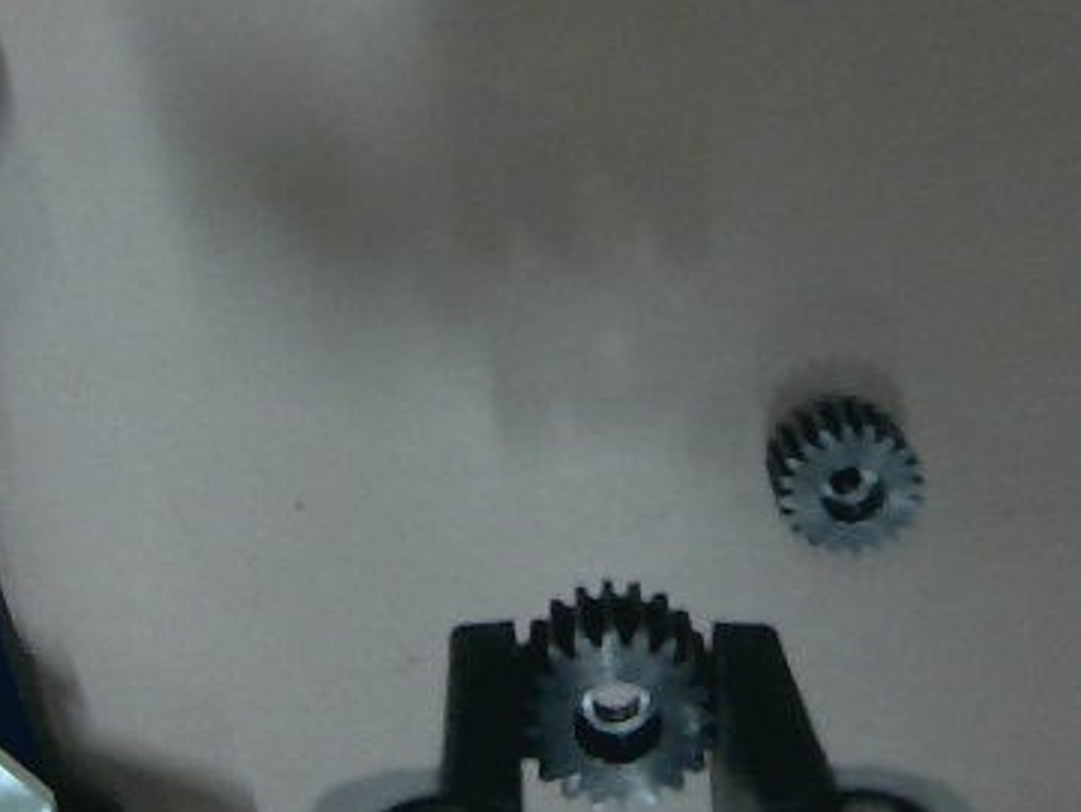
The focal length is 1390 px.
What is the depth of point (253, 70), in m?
0.179
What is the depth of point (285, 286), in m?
0.188
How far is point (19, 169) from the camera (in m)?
0.182
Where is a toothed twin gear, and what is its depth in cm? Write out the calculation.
Location: (621, 708)
Endpoints: (621, 594), (621, 804)
Apparent size = 804 - 594 = 210 px
Real size ≈ 2.2 cm
Depth = focal length × real size / apparent size = 1390 × 2.2 / 210 = 14.6 cm
